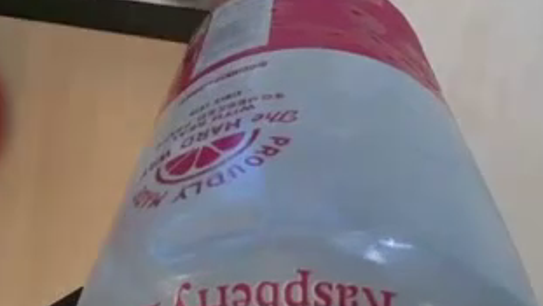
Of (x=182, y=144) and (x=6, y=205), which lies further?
(x=6, y=205)

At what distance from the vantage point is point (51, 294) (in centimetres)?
22.5

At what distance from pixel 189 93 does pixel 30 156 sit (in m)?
0.152

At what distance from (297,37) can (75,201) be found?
0.494 ft

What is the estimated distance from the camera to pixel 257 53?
0.101 meters

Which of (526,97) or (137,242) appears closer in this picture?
(137,242)

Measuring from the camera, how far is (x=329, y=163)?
76 millimetres

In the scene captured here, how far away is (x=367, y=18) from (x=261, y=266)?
0.230 feet

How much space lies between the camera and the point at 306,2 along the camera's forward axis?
12.0cm

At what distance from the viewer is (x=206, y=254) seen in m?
0.066

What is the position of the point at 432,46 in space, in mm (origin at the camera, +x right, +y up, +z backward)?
(91, 60, -345)

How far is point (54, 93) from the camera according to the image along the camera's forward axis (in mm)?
224

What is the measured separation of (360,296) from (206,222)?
0.82 inches

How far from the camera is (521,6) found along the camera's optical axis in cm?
33.7

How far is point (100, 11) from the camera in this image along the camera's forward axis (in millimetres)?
221

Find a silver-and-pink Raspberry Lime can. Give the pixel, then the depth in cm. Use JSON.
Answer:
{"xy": [323, 228], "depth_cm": 6.7}

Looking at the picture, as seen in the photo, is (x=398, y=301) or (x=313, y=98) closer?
(x=398, y=301)

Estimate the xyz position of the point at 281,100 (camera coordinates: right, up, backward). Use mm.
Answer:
(1, 8, -87)
